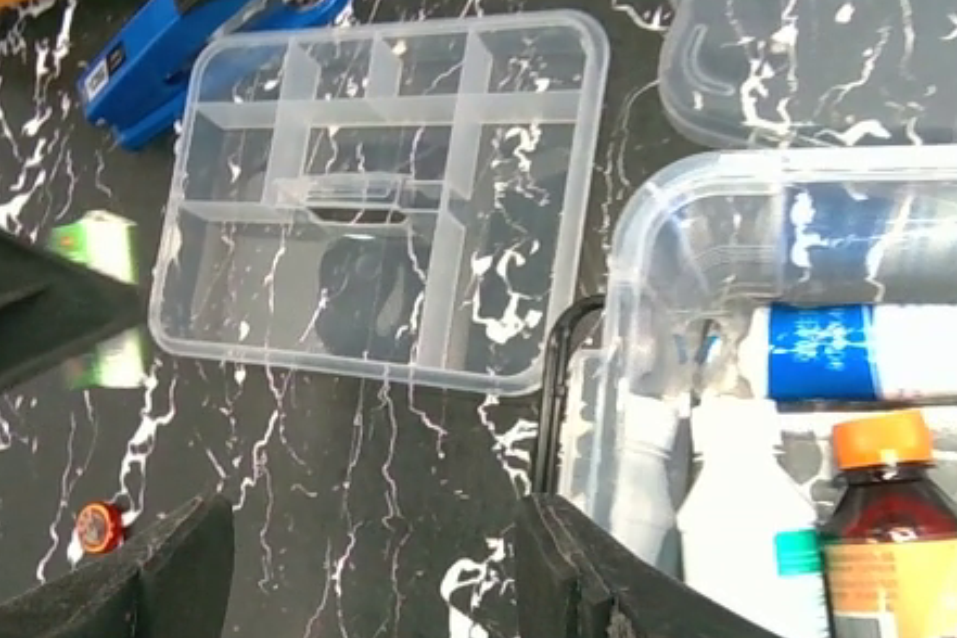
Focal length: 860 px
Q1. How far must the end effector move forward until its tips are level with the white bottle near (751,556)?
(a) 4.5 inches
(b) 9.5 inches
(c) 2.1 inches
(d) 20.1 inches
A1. c

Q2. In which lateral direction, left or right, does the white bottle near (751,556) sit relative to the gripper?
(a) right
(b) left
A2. a

